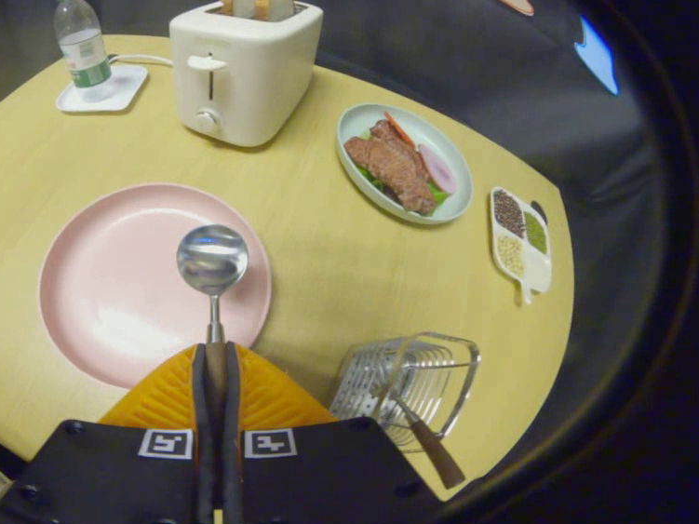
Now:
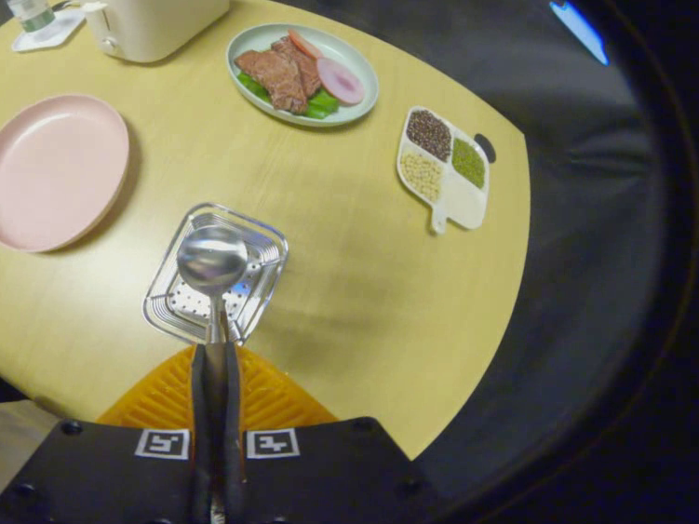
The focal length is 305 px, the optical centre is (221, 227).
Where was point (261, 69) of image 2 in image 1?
[379, 162]
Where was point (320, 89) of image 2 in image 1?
[429, 183]
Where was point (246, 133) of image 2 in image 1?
[372, 234]
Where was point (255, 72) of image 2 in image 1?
[374, 166]
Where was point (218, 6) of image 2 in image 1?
[307, 82]
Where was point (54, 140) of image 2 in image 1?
[147, 239]
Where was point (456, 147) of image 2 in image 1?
[526, 221]
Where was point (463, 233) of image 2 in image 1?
[537, 297]
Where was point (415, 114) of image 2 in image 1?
[495, 195]
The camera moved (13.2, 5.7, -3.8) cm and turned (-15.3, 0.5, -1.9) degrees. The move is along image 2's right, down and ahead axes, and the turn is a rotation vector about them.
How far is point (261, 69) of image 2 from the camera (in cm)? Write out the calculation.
In image 1: (379, 162)
Lens distortion: too large to triangulate
Depth ≈ 31.1 cm
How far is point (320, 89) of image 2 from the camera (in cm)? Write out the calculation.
In image 1: (429, 183)
Lens distortion: too large to triangulate
Depth ≈ 31.7 cm
